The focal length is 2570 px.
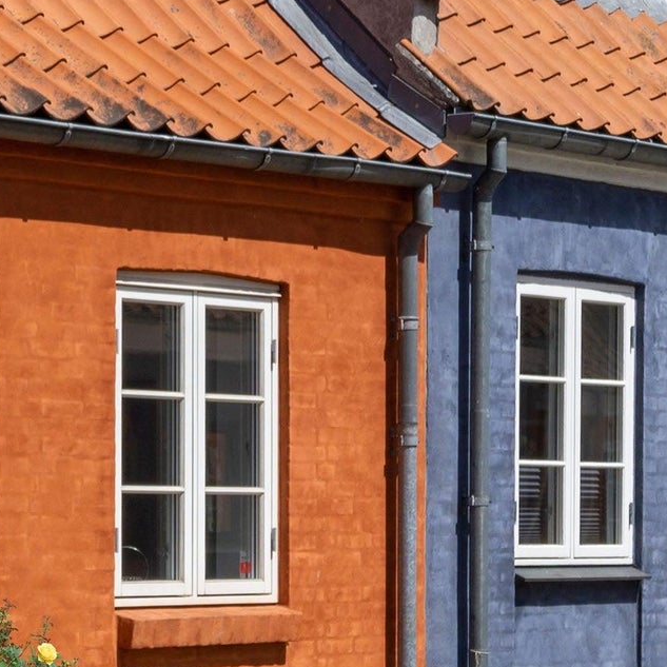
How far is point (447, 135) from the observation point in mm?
12233

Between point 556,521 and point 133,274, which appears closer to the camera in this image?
point 133,274

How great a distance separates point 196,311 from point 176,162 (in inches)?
27.9

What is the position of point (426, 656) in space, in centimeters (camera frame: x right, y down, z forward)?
(44, 155, 1221)

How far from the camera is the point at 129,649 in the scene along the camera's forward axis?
10939 millimetres

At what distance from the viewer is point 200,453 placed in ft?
37.3

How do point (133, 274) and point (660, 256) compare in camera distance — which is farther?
point (660, 256)

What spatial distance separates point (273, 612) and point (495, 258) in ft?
7.37

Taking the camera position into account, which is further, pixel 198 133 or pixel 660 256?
pixel 660 256

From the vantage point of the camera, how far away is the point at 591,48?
44.3ft

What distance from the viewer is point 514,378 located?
12658 mm

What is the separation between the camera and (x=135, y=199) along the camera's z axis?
11003mm

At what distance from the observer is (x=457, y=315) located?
1238 cm

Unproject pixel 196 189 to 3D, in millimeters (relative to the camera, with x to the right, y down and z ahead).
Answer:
(-594, -625, 11167)

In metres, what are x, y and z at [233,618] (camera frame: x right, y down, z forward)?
(-0.44, 1.25, 11.24)

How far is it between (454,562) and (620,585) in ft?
4.27

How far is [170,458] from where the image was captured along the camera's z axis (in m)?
11.3

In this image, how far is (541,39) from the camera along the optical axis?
13.2m

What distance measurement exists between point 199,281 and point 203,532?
111cm

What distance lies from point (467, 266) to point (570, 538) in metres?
1.63

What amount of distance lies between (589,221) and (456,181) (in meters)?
1.27
